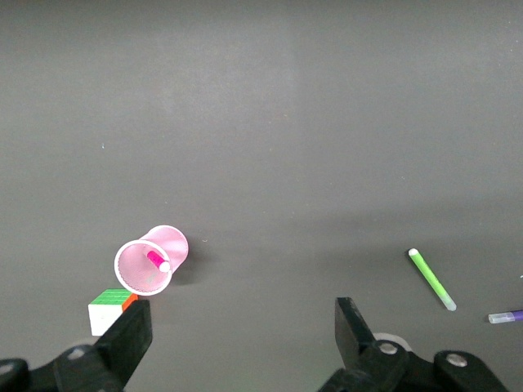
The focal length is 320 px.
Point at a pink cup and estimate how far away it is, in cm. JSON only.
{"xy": [145, 261], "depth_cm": 53.5}
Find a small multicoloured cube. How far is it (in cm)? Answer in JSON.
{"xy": [113, 301], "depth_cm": 56.0}
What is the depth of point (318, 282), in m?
0.567
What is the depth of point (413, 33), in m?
0.479
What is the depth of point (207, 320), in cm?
59.8
